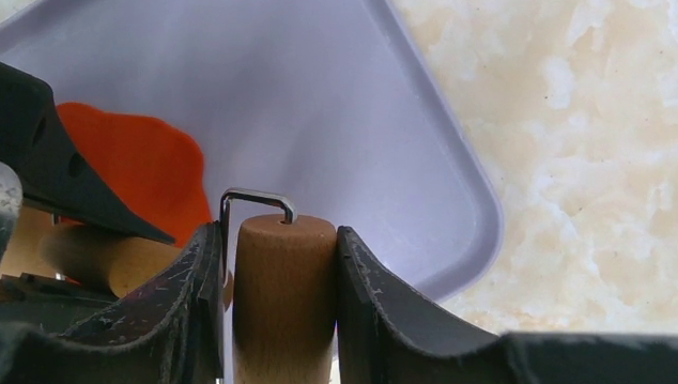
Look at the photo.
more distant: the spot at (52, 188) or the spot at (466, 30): The spot at (466, 30)
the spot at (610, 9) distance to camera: 23.2 cm
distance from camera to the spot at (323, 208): 23.4 cm
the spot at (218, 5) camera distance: 21.6 cm
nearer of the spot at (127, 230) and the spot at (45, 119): The spot at (45, 119)
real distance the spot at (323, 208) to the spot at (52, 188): 13.4 cm
